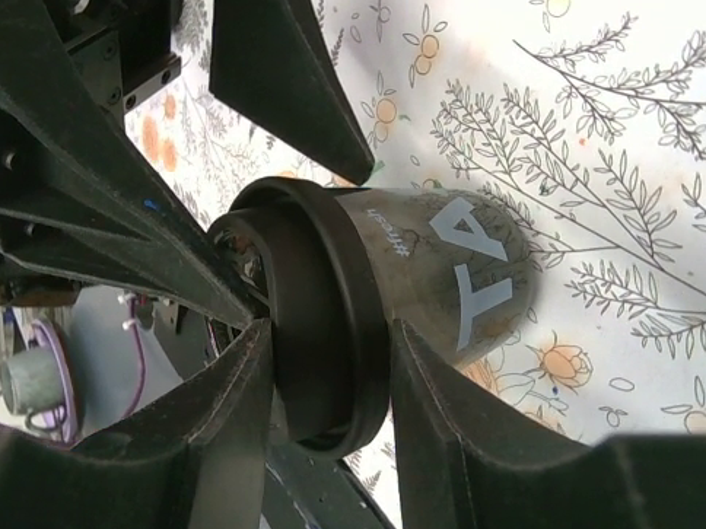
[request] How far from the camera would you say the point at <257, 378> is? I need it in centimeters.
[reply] 11.2
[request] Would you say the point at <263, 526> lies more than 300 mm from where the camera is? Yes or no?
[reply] Yes.
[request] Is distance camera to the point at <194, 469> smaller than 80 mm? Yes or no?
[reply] Yes.
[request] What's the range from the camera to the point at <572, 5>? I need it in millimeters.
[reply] 188
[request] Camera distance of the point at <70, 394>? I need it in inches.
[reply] 32.0
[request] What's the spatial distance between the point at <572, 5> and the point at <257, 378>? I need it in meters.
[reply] 0.160
